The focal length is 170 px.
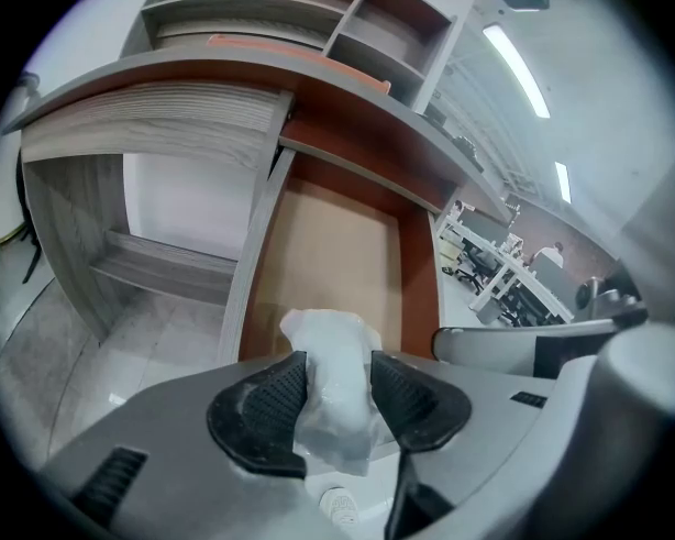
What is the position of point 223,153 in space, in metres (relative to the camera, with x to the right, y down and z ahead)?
(-0.102, -0.104, 0.112)

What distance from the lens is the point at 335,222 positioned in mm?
198

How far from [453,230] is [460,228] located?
200mm

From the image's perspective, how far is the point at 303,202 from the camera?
0.187m

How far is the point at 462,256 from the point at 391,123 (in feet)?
11.590

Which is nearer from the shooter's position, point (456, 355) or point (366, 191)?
point (456, 355)

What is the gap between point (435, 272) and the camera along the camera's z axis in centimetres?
17.0

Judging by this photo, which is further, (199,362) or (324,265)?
(199,362)

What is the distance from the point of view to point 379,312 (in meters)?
0.191

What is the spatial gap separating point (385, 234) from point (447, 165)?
120 mm

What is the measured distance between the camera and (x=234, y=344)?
81mm

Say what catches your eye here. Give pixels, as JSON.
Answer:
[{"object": "desk", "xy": [154, 109]}]

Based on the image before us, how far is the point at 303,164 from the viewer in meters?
0.172

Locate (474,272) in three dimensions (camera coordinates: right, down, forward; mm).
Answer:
(2442, 48, 2458)

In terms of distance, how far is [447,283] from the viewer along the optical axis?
213.7 cm

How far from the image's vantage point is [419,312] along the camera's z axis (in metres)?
0.180

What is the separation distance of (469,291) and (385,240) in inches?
111.47

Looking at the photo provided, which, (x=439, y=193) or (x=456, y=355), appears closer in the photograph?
(x=456, y=355)
